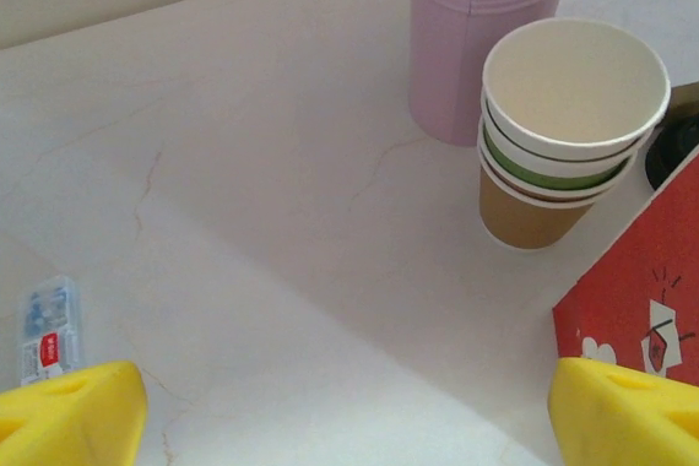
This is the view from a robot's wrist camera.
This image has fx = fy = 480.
(1) Along the line the hand is pointing, how far ahead of the fingertips does the paper cup @ (575,88) lie in inches? Answer in a sentence.
Solution: The remaining forward travel before the fingers are even with the paper cup @ (575,88) is 8.8 inches.
(2) sideways and vertical correction to aim the gripper at the paper cup @ (575,88) in inches? Answer in a sentence.
Solution: To face the paper cup @ (575,88) head-on, the hand should translate 5.5 inches right and 0.4 inches up.
